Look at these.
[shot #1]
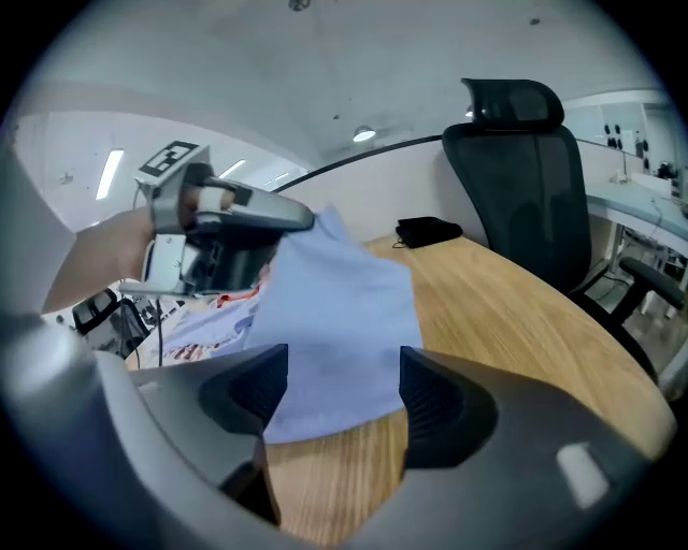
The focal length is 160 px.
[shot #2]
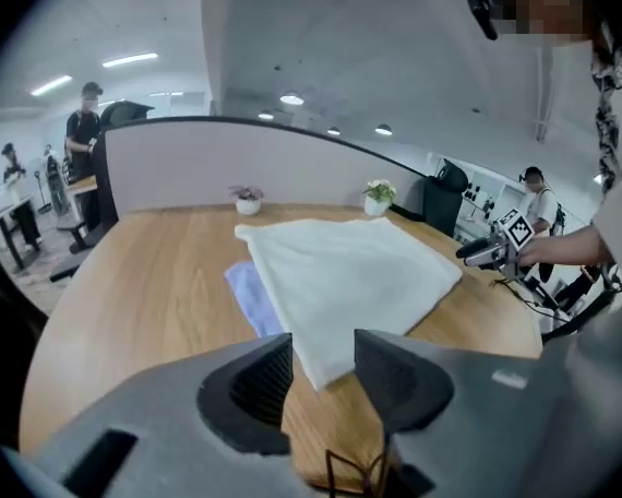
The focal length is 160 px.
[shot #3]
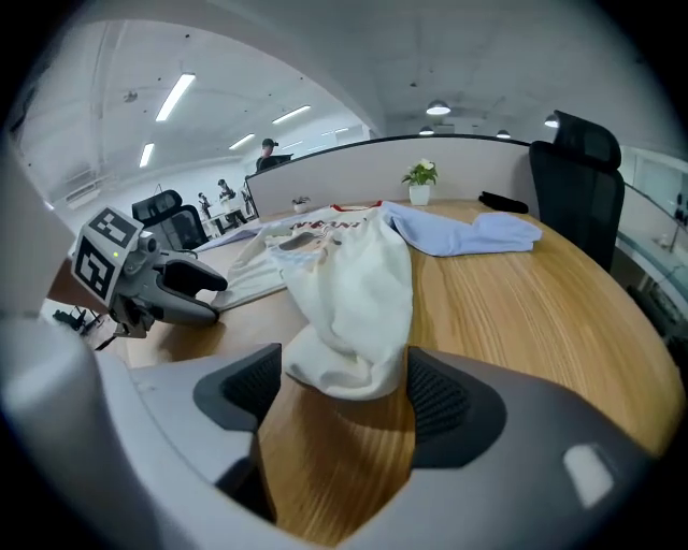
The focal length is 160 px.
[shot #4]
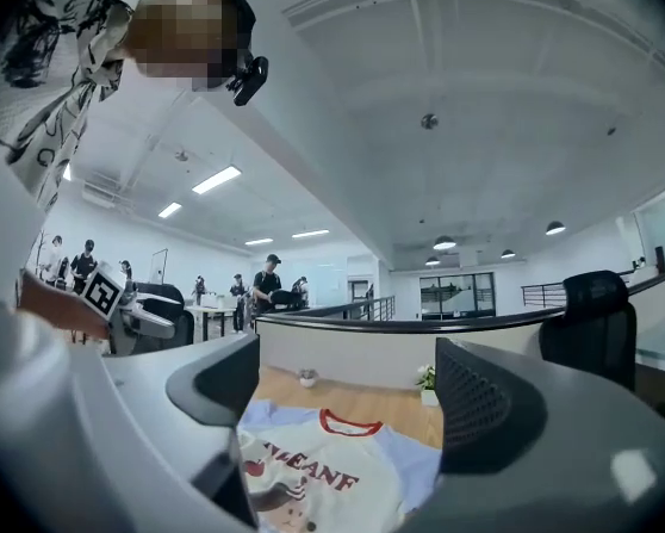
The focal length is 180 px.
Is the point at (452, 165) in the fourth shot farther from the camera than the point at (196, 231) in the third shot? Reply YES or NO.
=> YES
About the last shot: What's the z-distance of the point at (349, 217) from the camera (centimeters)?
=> 229.1 centimetres
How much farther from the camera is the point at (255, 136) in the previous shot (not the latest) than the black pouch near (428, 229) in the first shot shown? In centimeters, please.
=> 322.3 centimetres
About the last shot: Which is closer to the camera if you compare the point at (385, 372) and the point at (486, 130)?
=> the point at (385, 372)
